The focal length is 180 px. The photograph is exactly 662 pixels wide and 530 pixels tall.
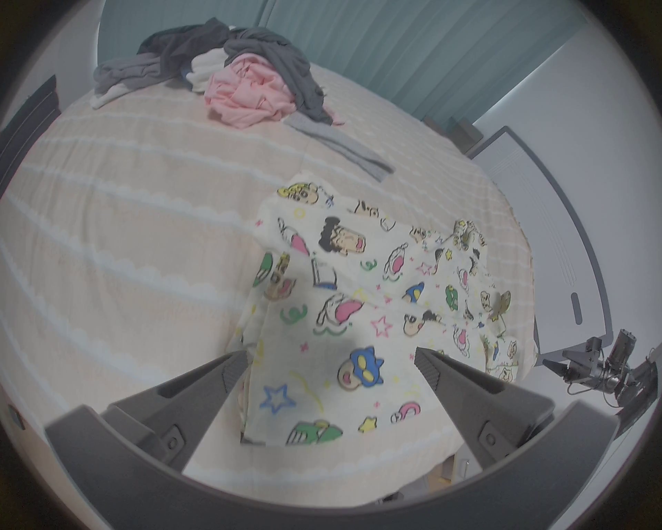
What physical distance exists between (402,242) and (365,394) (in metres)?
0.20

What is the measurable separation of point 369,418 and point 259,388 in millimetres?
109

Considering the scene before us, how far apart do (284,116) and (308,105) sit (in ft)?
0.17

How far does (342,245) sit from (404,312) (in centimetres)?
11.2

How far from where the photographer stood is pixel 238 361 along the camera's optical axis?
8.3cm

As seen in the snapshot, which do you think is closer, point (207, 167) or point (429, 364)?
point (429, 364)

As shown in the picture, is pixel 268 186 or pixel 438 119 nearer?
pixel 268 186

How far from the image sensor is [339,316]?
17.0 cm

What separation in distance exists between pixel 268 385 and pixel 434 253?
0.948 ft

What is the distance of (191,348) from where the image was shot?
114 millimetres

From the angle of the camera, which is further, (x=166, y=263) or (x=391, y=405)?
(x=391, y=405)

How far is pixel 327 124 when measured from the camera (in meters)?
0.31

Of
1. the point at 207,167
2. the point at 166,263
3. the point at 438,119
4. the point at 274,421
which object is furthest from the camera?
the point at 438,119

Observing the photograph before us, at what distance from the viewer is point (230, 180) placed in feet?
0.60

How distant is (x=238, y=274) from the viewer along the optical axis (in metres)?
0.15

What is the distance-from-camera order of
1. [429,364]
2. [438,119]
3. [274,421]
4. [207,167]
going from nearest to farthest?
1. [429,364]
2. [274,421]
3. [207,167]
4. [438,119]

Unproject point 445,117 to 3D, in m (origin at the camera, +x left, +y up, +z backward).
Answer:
(-0.994, 1.268, -1.090)

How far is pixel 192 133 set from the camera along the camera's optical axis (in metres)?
0.18

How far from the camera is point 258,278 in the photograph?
0.519 ft

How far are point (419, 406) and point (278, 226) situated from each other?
255 mm

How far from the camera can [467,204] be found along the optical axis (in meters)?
0.55

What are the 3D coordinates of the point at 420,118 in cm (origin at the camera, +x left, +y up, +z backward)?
(-75.7, 122.5, -113.0)

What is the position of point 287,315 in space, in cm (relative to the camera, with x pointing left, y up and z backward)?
(3.6, -4.3, -14.7)
